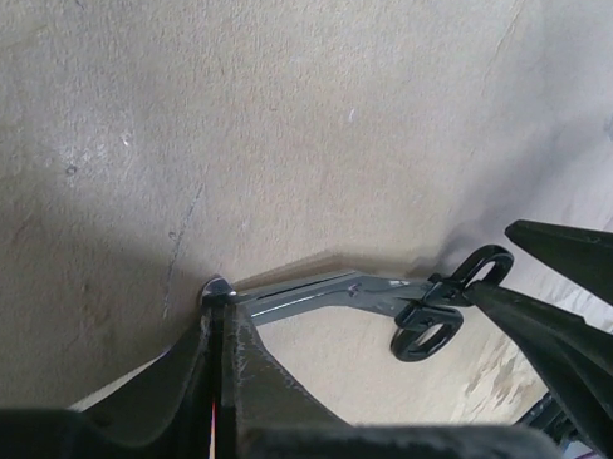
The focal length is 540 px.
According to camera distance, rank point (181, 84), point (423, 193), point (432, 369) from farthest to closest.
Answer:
point (432, 369) → point (423, 193) → point (181, 84)

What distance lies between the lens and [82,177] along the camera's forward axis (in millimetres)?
107

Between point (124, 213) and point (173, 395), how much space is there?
4.9 centimetres

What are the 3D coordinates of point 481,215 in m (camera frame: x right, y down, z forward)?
(0.076, -0.006, 0.244)

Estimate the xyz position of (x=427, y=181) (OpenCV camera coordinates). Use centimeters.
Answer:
(4.3, -1.8, 20.2)

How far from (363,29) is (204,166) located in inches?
2.33

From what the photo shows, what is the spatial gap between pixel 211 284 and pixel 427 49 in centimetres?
9.8

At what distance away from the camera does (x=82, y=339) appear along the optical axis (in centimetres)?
12.3

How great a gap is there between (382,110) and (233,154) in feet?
0.19

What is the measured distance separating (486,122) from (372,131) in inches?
2.69

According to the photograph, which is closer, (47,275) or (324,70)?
(47,275)

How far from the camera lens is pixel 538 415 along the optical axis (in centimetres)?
46.1

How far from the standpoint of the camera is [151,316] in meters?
0.14

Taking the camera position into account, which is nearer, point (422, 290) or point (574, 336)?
point (574, 336)

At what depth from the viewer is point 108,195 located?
0.11m

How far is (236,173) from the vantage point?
13.6cm

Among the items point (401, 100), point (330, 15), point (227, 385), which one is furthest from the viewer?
point (401, 100)

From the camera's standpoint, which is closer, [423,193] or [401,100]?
[401,100]

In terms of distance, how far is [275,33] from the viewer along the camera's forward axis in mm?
128

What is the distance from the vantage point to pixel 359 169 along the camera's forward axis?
0.17 m

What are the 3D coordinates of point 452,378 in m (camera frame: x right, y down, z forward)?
(0.078, 0.080, 0.301)

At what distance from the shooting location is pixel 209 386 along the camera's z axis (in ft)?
0.33

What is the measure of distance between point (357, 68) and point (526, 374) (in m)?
0.32
